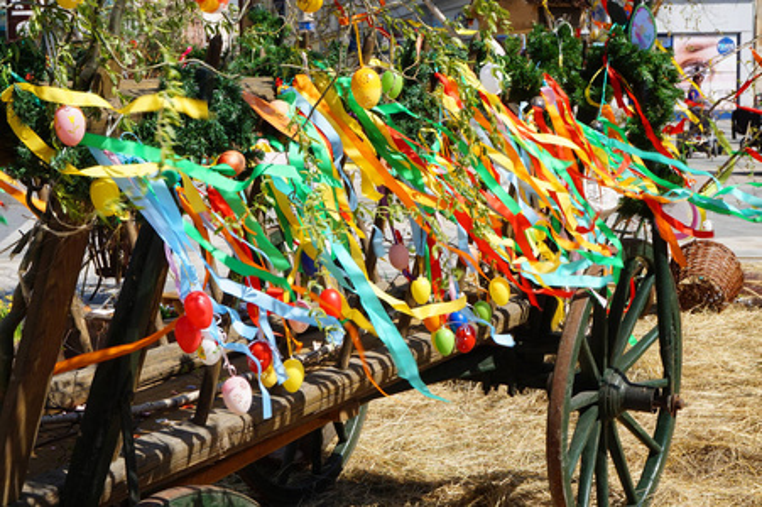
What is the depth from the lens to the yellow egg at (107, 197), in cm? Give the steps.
Edges: (105, 178), (105, 216)
Real span across the line of sight ≈ 6.7 cm
Apparent span = 216 - 178 = 38 px
Focal length ≈ 1740 px
Depth = focal length * real span / apparent span = 1740 * 6.7 / 38 = 306.8 cm
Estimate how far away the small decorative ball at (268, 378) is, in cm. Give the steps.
Edges: (265, 370), (274, 385)
Real span across the line of sight ≈ 3.6 cm
Apparent span = sqrt((274 - 265)^2 + (385 - 370)^2) = 17 px
Depth = focal length * real span / apparent span = 1740 * 3.6 / 17 = 368.5 cm
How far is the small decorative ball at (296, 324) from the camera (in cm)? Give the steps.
Edges: (297, 301), (299, 334)
Real span across the line of sight ≈ 7.8 cm
Apparent span = sqrt((299 - 297)^2 + (334 - 301)^2) = 33 px
Depth = focal length * real span / apparent span = 1740 * 7.8 / 33 = 411.3 cm
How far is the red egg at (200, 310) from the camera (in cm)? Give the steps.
Edges: (199, 290), (199, 329)
Real span across the line of sight ≈ 7.0 cm
Apparent span = 329 - 290 = 39 px
Depth = focal length * real span / apparent span = 1740 * 7.0 / 39 = 312.3 cm
